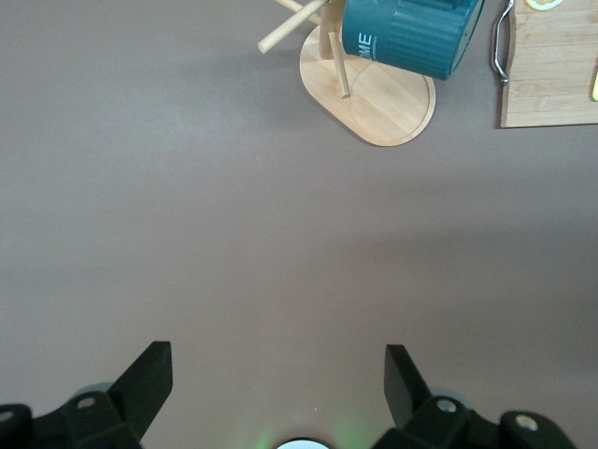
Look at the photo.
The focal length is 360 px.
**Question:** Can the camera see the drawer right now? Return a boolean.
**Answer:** False

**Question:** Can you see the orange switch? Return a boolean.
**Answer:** False

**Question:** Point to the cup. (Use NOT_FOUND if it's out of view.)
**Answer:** (406, 37)

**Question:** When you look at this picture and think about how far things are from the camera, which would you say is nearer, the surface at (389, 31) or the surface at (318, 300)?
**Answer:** The surface at (389, 31)

